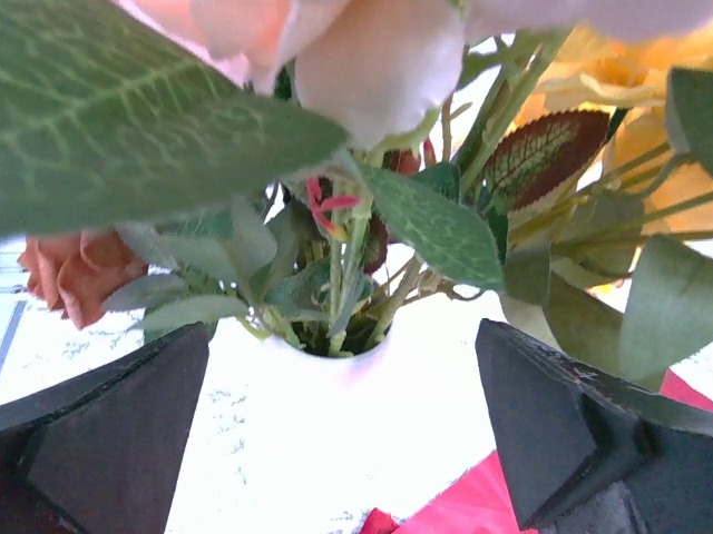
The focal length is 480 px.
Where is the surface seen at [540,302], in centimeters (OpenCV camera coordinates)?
(5.1, 1.0, 13.4)

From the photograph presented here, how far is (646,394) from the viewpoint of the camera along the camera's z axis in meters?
0.09

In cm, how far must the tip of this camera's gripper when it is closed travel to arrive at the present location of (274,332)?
7.7

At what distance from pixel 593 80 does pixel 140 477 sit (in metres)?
0.14

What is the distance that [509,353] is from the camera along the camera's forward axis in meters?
0.12

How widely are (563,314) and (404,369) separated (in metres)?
0.36

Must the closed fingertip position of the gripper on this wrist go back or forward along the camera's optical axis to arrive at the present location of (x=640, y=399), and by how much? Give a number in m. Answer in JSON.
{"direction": "back", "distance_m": 0.066}

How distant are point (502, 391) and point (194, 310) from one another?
0.11m

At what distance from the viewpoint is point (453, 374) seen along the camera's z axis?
0.48m

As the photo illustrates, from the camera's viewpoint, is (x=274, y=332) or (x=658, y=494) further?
(x=274, y=332)

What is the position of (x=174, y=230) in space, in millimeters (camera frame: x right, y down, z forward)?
(-57, -11, 148)

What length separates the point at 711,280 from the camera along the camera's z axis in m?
0.10

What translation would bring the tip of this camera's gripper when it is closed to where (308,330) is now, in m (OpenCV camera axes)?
(-0.019, 0.010, 0.081)

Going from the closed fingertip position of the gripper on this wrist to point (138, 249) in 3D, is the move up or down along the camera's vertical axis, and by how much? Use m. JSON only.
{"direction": "up", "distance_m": 0.026}

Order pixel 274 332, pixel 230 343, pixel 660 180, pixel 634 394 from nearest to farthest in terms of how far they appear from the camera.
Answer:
pixel 634 394 < pixel 660 180 < pixel 274 332 < pixel 230 343

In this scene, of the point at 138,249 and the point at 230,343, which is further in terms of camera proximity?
the point at 230,343

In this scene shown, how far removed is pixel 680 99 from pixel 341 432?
1.251 ft

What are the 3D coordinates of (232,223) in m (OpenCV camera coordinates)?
(-0.036, -0.013, 0.140)

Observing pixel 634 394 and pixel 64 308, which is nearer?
pixel 634 394

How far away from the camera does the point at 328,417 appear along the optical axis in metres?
0.43

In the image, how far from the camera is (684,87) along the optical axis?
101 millimetres

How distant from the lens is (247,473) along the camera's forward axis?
0.39 meters

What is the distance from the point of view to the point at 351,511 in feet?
1.25

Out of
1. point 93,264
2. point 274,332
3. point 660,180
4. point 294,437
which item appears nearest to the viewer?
point 660,180

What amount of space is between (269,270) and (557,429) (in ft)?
0.35

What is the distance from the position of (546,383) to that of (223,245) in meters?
0.10

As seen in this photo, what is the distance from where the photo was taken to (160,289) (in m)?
0.17
